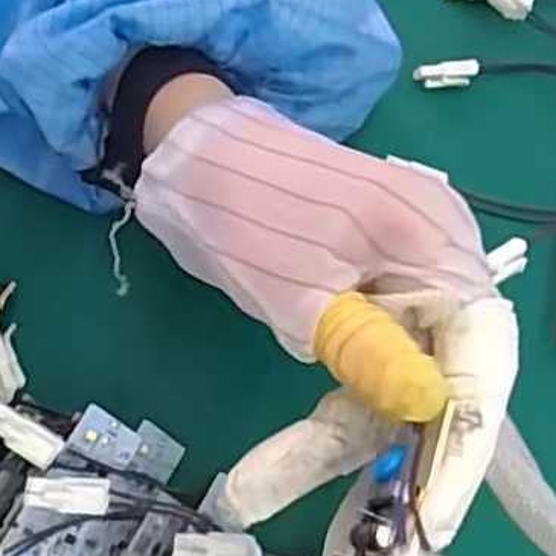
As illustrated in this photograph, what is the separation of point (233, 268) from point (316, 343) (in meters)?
0.029

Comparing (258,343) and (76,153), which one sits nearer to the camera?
(76,153)

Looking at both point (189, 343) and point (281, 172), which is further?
point (189, 343)

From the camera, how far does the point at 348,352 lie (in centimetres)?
20.3

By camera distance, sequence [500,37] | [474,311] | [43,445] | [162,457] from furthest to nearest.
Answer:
[500,37], [162,457], [43,445], [474,311]

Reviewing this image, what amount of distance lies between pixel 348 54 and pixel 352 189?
85mm

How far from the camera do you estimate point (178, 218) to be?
0.231 meters

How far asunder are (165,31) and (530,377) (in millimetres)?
190

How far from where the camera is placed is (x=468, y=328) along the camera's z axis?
20.1 centimetres

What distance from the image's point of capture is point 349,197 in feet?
0.696

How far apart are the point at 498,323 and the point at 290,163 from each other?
6.6 centimetres

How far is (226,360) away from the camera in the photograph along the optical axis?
31.6cm

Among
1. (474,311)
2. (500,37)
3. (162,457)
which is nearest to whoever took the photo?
(474,311)

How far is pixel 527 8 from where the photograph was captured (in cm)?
36.1

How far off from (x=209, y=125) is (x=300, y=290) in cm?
5.8

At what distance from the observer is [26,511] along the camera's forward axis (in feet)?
0.864

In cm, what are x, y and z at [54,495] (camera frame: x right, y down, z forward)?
(-6.6, 6.4, 24.8)

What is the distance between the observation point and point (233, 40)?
26.2 cm

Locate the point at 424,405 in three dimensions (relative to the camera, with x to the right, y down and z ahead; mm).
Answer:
(31, 27, 185)

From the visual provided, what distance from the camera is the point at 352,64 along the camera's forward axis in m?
0.287

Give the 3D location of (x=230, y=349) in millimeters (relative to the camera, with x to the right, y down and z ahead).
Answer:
(-18, 26, 313)

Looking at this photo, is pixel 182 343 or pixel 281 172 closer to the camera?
pixel 281 172

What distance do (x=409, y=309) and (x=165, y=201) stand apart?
73 mm
